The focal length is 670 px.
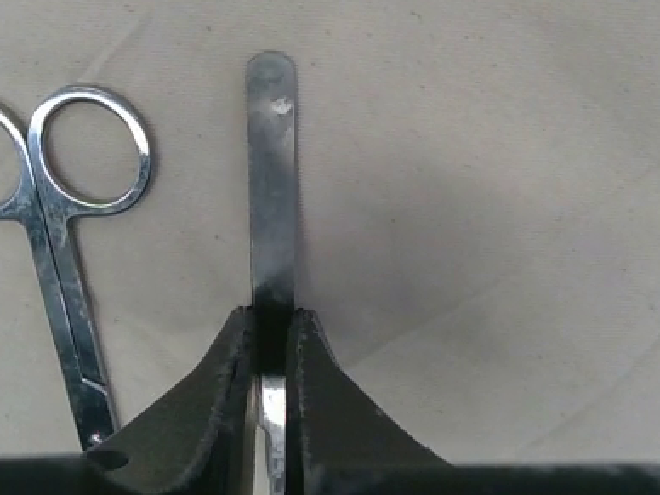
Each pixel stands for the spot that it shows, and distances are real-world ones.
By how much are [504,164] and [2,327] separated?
123 millimetres

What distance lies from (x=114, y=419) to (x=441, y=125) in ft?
0.36

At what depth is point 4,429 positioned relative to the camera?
6.80 inches

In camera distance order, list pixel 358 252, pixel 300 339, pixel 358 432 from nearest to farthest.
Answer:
pixel 358 432 < pixel 300 339 < pixel 358 252

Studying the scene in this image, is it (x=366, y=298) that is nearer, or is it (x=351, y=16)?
(x=351, y=16)

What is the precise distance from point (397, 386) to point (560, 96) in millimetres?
75

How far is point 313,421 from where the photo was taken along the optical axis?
8.8cm

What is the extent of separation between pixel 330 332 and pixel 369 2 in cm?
7.3

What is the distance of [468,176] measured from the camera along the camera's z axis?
0.449 ft

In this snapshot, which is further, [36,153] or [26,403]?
[26,403]

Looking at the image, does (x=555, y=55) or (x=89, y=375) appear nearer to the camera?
(x=555, y=55)

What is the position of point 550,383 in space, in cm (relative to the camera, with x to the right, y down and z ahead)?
(5.1, 3.1, 15.6)

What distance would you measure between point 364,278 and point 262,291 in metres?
0.02

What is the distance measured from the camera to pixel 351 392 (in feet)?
0.32

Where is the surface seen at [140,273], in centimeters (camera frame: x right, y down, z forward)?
(-4.3, 0.6, 15.1)

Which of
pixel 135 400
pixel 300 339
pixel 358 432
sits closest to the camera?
pixel 358 432

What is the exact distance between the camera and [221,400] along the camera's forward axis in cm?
9.5

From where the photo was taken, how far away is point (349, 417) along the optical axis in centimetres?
8.9

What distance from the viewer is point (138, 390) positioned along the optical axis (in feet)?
0.54

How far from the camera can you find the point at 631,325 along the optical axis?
0.15m

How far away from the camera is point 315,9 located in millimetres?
125

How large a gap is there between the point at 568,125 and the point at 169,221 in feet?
0.28

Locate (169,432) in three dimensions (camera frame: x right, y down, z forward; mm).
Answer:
(-20, 23, 83)
